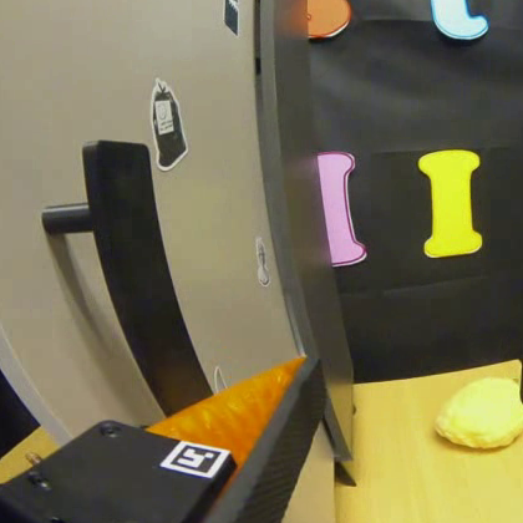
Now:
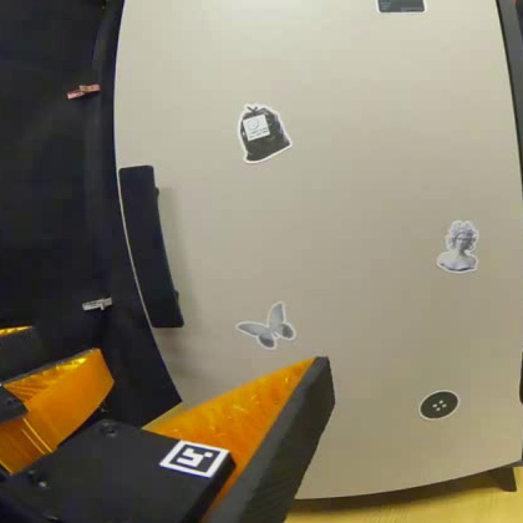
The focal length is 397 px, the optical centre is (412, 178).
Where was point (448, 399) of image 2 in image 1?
hidden
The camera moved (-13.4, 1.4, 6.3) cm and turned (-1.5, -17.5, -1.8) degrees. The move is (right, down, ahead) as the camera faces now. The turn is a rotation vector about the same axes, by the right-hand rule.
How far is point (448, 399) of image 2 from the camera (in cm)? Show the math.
Match in image 1: hidden, so can't triangulate
Estimated depth ≈ 37.1 cm
